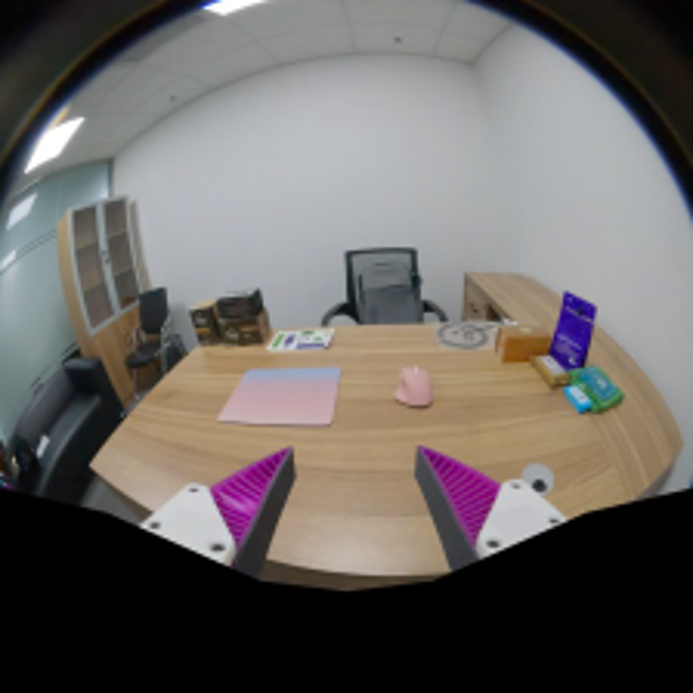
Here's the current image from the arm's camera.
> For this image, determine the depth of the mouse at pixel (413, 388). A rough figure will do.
53 centimetres or so.
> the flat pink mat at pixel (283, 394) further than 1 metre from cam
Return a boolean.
false
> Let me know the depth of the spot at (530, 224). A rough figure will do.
About 126 centimetres.
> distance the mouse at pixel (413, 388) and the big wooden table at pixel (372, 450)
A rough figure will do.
I get 16 centimetres.
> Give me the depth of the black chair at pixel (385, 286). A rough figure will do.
141 centimetres or so.
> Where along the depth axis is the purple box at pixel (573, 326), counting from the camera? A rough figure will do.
Depth: 51 centimetres.
